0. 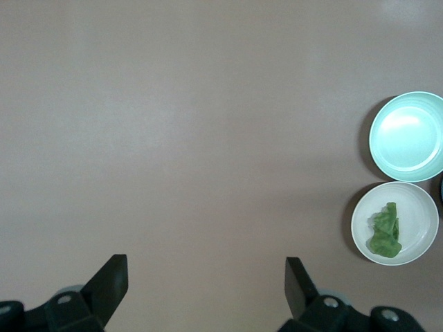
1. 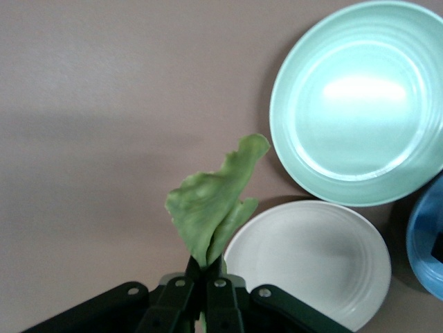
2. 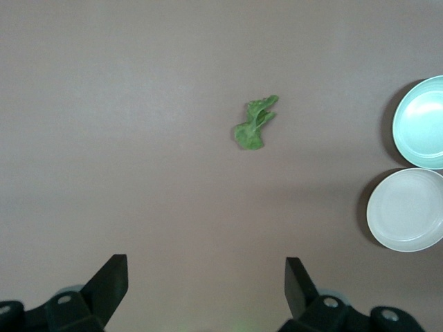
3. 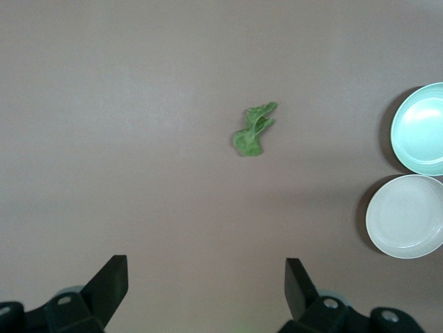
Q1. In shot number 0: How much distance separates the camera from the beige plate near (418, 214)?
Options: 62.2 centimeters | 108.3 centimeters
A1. 62.2 centimeters

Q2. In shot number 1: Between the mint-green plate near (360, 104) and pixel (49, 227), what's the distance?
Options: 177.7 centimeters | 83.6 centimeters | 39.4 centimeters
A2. 39.4 centimeters

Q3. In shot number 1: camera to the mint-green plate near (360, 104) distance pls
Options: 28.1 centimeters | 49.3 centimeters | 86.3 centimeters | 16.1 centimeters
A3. 28.1 centimeters

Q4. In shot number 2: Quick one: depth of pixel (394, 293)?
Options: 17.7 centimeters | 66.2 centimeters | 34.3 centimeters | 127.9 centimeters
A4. 66.2 centimeters

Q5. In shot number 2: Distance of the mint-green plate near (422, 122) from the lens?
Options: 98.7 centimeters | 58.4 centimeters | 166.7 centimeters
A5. 58.4 centimeters

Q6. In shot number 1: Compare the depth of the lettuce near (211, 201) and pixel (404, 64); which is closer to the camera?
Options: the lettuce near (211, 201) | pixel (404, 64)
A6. the lettuce near (211, 201)

